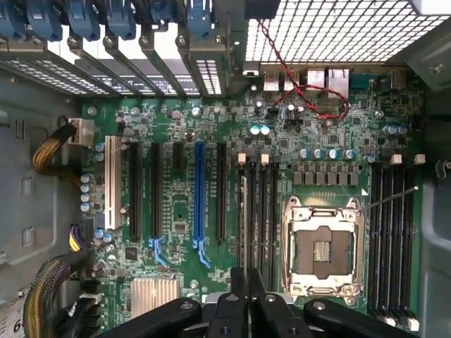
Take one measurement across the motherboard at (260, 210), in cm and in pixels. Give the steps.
Physical size ≈ 32.2 cm
Edge pixels: (83, 213), (420, 208)
Size in pixels = √((420 - 83)² + (213 - 208)²) = 337 px
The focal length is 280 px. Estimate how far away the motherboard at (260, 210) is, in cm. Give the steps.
Depth = focal length × physical size / size in pixels = 280 × 32.2 / 337 = 26.8 cm
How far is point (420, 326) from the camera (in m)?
0.26
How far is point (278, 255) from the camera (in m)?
0.26
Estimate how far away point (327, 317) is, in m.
0.09
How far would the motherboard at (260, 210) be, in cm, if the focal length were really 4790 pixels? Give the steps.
Depth = focal length × physical size / size in pixels = 4790 × 32.2 / 337 = 457.7 cm
